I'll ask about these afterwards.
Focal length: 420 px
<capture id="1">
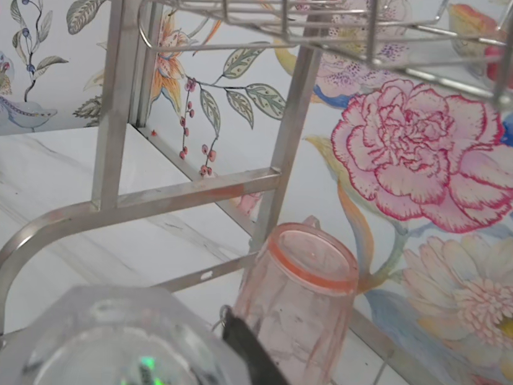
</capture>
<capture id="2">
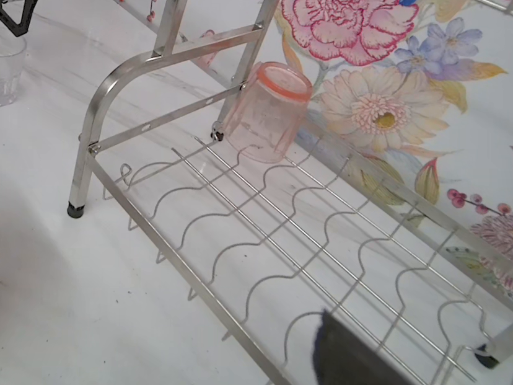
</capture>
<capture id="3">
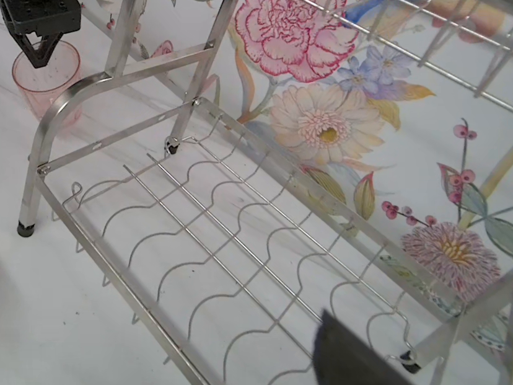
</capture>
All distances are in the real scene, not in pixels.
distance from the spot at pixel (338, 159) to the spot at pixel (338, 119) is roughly 51 millimetres
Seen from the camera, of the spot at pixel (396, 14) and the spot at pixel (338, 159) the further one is the spot at pixel (338, 159).
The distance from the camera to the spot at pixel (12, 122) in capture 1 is 617 millimetres.
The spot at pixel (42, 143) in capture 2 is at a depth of 421 millimetres.
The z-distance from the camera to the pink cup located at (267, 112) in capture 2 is 438 millimetres.
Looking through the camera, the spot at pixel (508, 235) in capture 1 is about 432 millimetres away.
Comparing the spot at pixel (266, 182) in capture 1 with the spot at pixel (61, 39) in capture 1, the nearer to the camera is the spot at pixel (266, 182) in capture 1.
